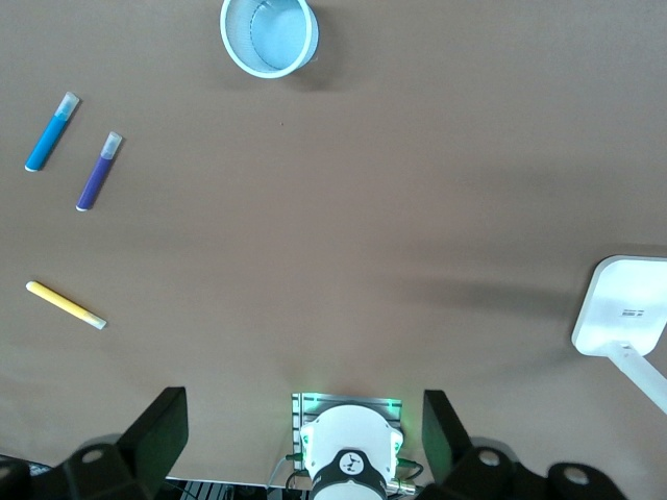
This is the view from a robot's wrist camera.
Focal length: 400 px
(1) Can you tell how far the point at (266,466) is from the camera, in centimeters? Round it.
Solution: 81 centimeters
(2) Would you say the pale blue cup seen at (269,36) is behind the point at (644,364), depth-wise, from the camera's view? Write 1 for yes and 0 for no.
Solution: 0
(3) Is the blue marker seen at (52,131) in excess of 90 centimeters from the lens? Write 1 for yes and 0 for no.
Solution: 0
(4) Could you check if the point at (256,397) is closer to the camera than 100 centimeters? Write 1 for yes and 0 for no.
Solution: 1
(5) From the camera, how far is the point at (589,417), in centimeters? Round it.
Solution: 70 centimeters
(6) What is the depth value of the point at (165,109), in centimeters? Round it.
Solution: 52 centimeters
